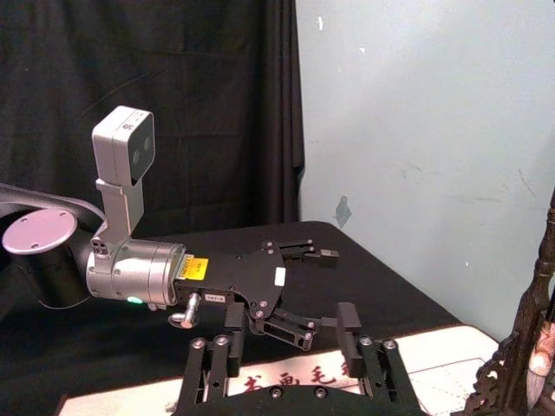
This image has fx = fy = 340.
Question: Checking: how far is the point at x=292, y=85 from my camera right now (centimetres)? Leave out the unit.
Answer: 79.8

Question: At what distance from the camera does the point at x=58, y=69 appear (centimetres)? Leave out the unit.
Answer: 62.3

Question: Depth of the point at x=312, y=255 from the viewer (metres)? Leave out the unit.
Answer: 0.324

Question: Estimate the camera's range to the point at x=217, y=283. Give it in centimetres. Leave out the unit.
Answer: 28.7

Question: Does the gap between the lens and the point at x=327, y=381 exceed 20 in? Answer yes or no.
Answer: no

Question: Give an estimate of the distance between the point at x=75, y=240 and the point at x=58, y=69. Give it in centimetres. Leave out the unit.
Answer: 50.2

